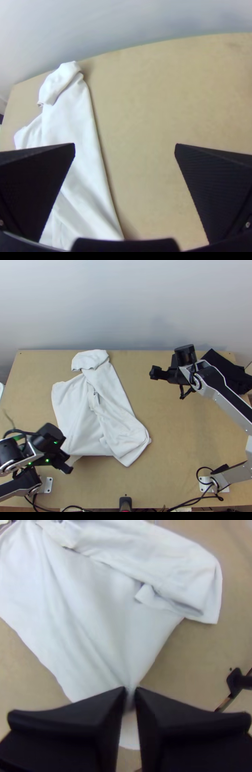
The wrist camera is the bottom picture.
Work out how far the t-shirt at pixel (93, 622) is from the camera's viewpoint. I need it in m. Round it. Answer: Looks like 0.23m.
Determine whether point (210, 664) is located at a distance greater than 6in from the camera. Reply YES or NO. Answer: YES
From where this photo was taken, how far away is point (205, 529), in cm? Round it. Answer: Roughly 32cm from the viewpoint.
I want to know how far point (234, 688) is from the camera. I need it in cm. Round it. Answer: Depth: 27cm.
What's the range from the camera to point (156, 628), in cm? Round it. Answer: Approximately 25cm.
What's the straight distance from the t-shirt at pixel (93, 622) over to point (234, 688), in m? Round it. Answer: Roughly 0.30m.
